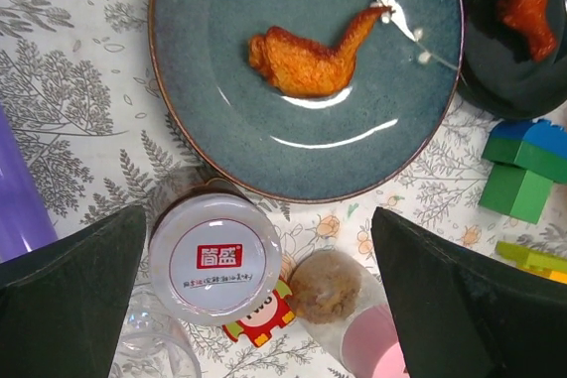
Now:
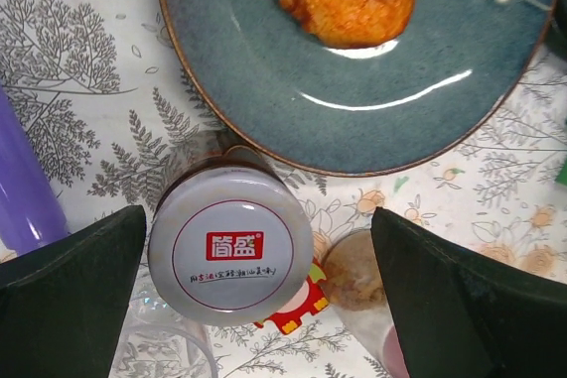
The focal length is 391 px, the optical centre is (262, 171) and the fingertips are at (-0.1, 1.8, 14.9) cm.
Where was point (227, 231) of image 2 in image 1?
[213, 244]
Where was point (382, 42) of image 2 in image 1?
[331, 93]
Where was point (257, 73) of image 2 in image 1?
[231, 118]
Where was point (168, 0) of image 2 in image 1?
[159, 60]
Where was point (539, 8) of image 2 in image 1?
[450, 68]
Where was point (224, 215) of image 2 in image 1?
[211, 231]
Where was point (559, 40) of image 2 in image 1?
[468, 91]
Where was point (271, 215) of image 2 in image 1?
[248, 231]
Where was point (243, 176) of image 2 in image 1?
[225, 199]
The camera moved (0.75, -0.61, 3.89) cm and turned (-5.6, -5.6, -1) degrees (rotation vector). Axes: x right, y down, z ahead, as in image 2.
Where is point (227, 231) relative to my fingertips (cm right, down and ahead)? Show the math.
In image 1: (213, 244)
Lens distortion: small
Without the rotation = (213, 244) rotated by (5.6, 5.6, 1) degrees = (251, 204)
Shift in y = 204 - 231 = -27 px
Pixels from centre = 204 - 171 = 33 px
Depth = (focal length · move down - pixels from centre · move ahead) / shift = (391 · (-0.61) - 33 · 3.89) / (-27) = (-238.51 - 128.37) / (-27) = -366.88 / (-27) = 13.6 cm
Right of the camera = (x - centre x) · depth / focal length = (227 - 262) · 13.6 / 391 = -1.2 cm
Down from the camera = (y - centre y) · depth / focal length = (231 - 171) · 13.6 / 391 = 2.1 cm
Offset = (right, down, depth) - fingertips = (-1.2, 2.1, 13.6) - (-0.1, 1.8, 14.9) = (-1.1, 0.3, -1.3) cm
Between the fingers? yes
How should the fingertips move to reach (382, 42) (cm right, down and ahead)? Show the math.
In image 1: (331, 93)
Lens distortion: small, but the parallax is too slight for a reliable depth
Depth ≈ 20.5 cm
Right of the camera = (x - centre x) · depth / focal length = (382 - 262) · 20.5 / 391 = 6.3 cm
Down from the camera = (y - centre y) · depth / focal length = (42 - 171) · 20.5 / 391 = -6.8 cm
Offset = (right, down, depth) - fingertips = (6.3, -6.8, 20.5) - (-0.1, 1.8, 14.9) = (6.4, -8.6, 5.6) cm
Between the fingers? no
